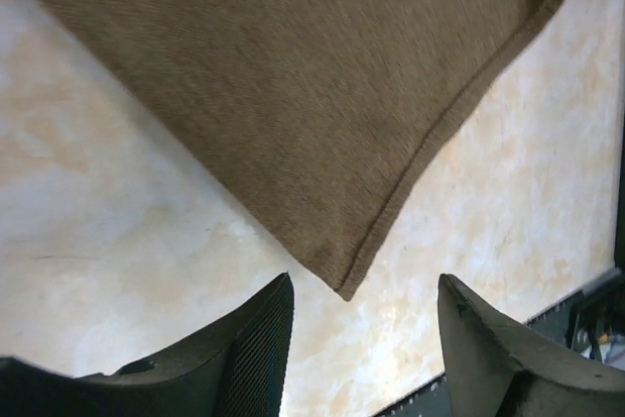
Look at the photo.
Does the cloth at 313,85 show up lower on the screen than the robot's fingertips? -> No.
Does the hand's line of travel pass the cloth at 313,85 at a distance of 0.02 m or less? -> no
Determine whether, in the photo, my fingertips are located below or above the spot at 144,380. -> In the photo, the fingertips are above the spot at 144,380.
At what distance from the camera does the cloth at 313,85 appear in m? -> That's 0.185 m.
